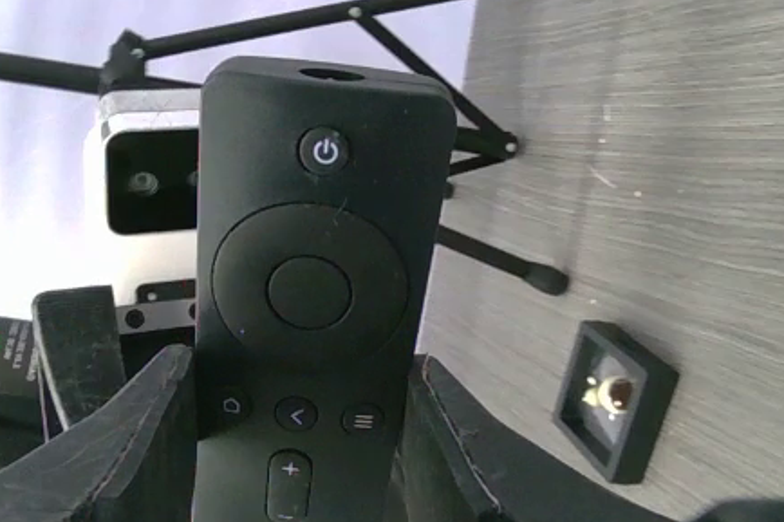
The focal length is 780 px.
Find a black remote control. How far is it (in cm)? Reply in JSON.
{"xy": [324, 136], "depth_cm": 11.7}
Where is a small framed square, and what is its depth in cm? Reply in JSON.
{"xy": [622, 380], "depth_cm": 43.0}
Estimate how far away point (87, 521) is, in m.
0.067
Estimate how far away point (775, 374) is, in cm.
34.5
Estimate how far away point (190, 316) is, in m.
0.242
